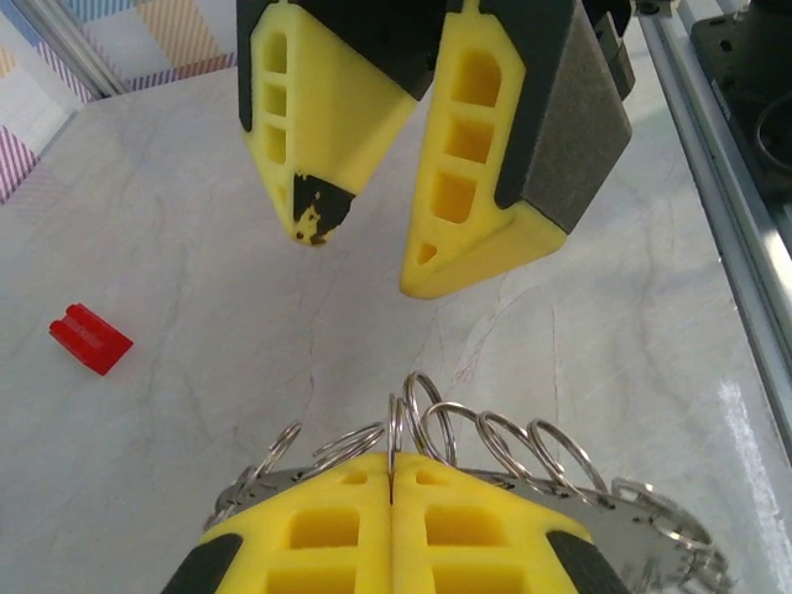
### With the gripper opened to 0.021 m, will the small red toy block at [97, 345] fit between the fingers?
Nope

